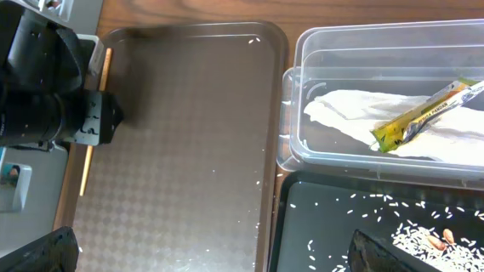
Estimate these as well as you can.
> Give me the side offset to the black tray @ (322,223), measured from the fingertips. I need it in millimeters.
Right by 134 millimeters
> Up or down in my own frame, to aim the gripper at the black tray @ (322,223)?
Down
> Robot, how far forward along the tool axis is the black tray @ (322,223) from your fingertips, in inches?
7.6 inches
